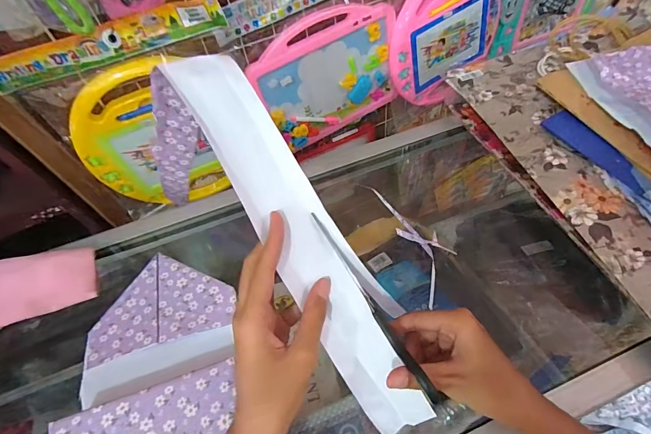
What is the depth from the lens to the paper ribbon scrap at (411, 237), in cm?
43.0
